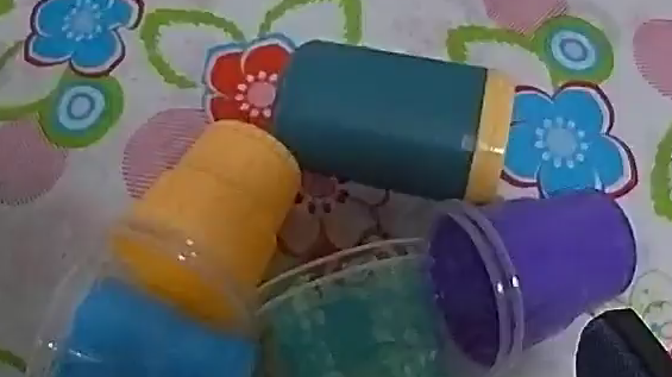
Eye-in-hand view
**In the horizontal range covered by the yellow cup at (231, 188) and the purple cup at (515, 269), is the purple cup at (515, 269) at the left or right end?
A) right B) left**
A)

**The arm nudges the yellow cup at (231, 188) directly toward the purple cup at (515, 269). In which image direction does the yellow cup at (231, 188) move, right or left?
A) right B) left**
A)

